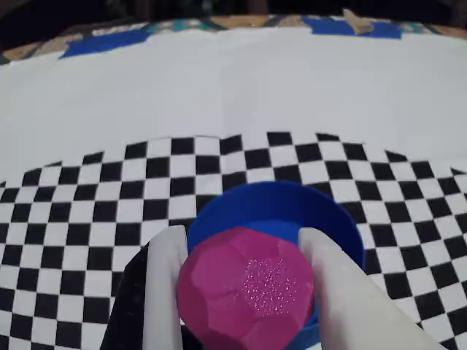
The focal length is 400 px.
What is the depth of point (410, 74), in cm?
41.0
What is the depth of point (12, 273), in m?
0.232
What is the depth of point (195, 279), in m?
0.086
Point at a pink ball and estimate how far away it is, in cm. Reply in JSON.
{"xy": [245, 289], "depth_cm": 8.4}
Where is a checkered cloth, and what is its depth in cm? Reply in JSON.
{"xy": [78, 218], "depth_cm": 27.1}
